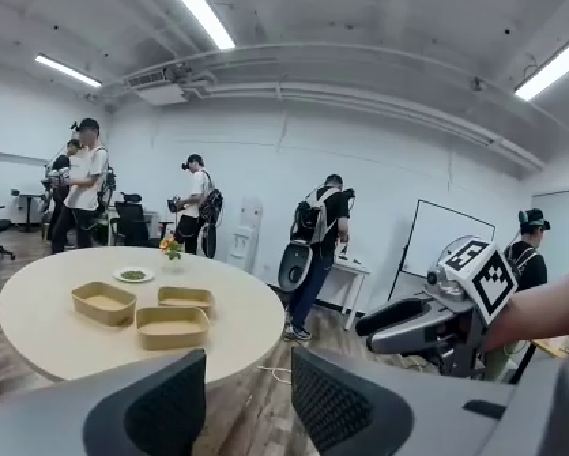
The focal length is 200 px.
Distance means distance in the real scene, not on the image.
(1) need distance the point at 388,222 to the point at 259,109
Roughly is fine.
Solution: 2.7 metres
(2) Give the depth of the point at 219,230 relative to the camera. Roughly is fine.
Solution: 3.2 metres
(3) Would the point at 388,222 be farther from the viewpoint than the point at 259,109? (yes/no)
Solution: No
(4) Does the point at 150,275 or the point at 248,289 sit farther from the camera?
Solution: The point at 248,289
